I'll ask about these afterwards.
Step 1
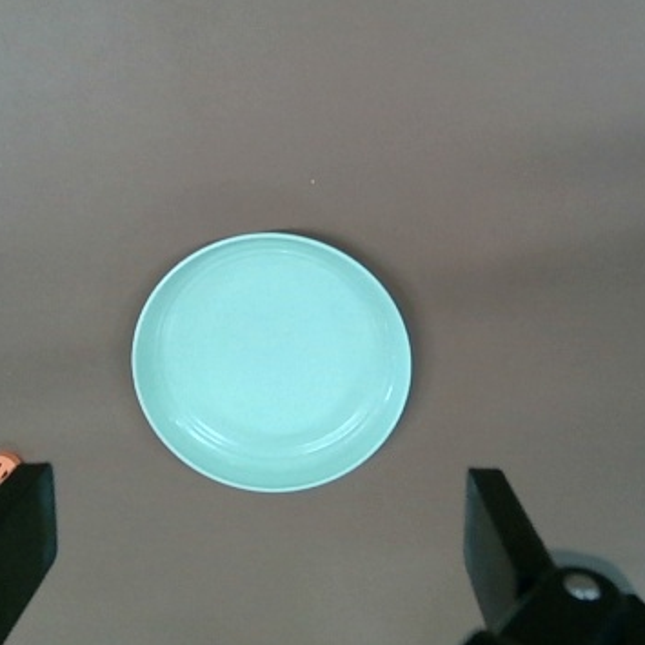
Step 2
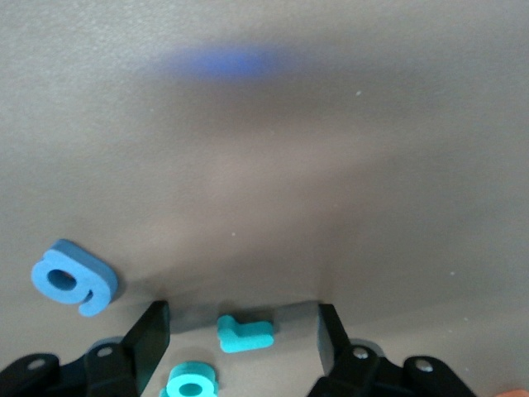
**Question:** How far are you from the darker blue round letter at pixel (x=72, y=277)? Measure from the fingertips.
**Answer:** 8.2 centimetres.

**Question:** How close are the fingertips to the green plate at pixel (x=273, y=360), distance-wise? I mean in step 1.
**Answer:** 35.9 centimetres.

